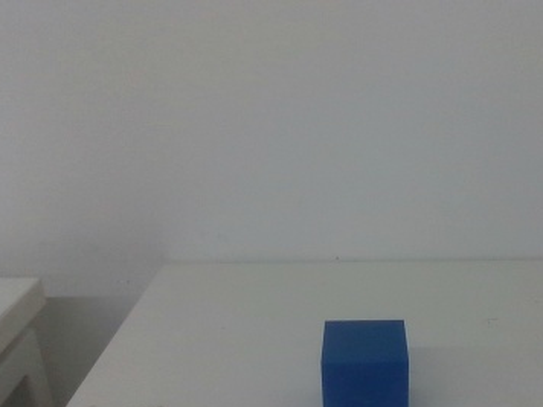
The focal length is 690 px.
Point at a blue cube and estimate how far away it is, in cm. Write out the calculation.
Position in the image: (363, 343)
Endpoints: (322, 377), (408, 377)
Size in pixels = 408 - 322 = 86 px
Physical size ≈ 5.0 cm
Distance from the camera = focal length × physical size / size in pixels = 690 × 5.0 / 86 = 40.1 cm
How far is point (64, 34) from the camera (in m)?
0.57
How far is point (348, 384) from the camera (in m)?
0.41
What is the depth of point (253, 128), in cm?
60.3
